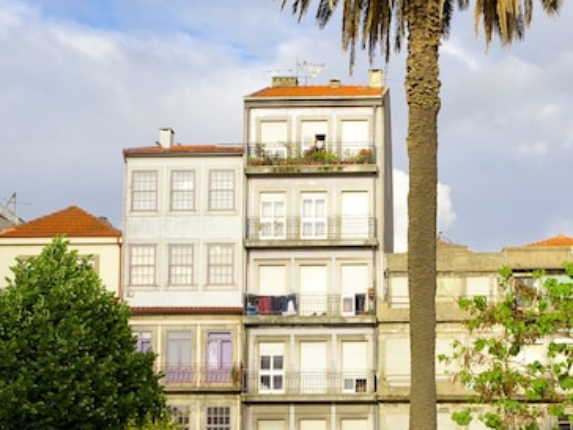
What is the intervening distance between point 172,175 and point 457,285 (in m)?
13.7

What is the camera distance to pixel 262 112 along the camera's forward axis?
58.3m

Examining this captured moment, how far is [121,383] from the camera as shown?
43.3 meters

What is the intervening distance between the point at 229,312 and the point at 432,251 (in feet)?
99.5

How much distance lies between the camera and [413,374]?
2589 centimetres

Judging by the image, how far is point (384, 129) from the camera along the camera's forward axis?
5871 centimetres

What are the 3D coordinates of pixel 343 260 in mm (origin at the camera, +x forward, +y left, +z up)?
(56396, -2553, -2019)

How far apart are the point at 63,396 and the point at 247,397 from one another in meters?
15.2

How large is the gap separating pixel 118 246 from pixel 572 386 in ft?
144

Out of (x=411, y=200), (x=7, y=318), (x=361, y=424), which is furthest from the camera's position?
(x=361, y=424)

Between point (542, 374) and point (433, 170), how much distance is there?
36.3 feet

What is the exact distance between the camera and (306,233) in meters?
57.0

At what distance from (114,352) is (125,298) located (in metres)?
13.4

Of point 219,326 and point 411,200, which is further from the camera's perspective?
point 219,326

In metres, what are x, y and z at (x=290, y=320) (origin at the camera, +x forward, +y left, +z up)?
(55.47, -0.18, -4.59)

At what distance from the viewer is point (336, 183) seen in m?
57.1

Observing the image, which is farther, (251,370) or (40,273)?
(251,370)

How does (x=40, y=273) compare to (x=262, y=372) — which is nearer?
(x=40, y=273)

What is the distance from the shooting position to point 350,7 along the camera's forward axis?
2898 cm

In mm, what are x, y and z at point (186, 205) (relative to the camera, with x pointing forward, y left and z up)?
(57918, 4427, 394)

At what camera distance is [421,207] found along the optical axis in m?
26.9

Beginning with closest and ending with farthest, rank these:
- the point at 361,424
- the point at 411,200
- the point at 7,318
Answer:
the point at 411,200
the point at 7,318
the point at 361,424

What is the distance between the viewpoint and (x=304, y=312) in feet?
184
